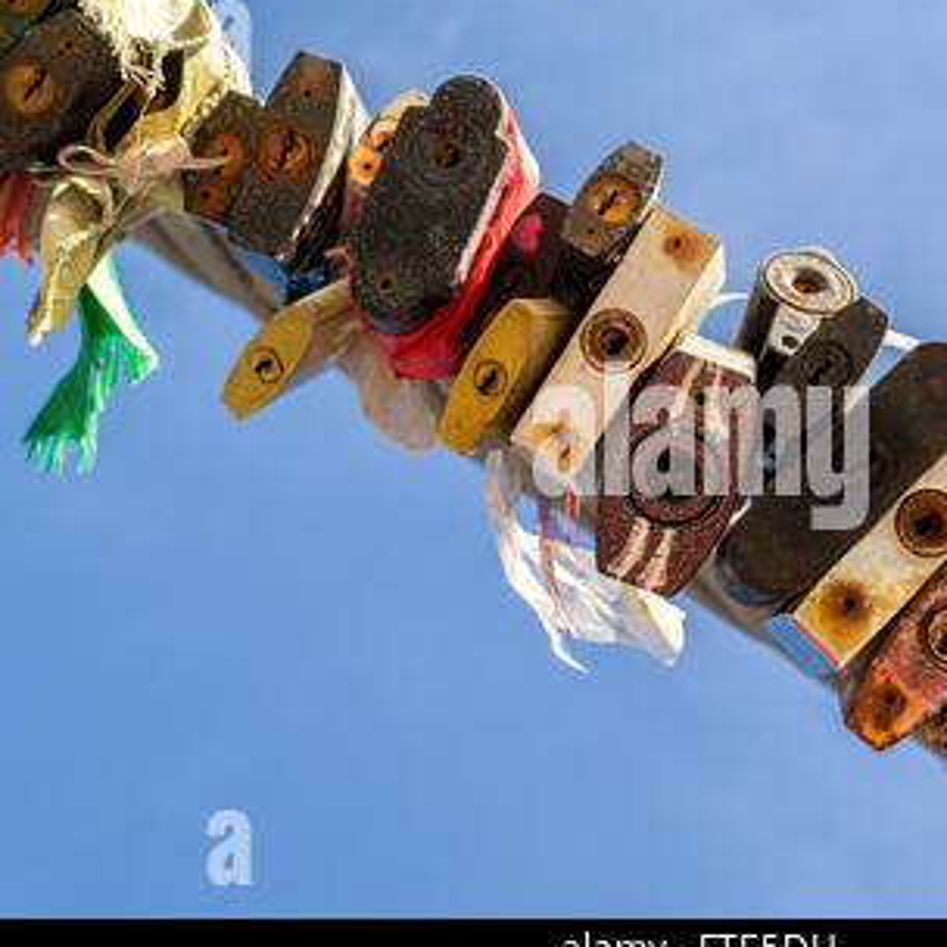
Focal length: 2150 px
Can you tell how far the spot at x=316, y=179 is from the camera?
49.3 cm

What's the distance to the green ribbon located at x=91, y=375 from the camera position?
55.6 cm

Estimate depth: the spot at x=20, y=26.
48.7 cm

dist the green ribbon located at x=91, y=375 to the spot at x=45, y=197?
6.0 cm

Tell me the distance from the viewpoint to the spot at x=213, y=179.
50.0 cm

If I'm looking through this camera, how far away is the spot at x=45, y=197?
51.2 cm

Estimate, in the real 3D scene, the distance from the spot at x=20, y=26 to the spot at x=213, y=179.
5.4 cm

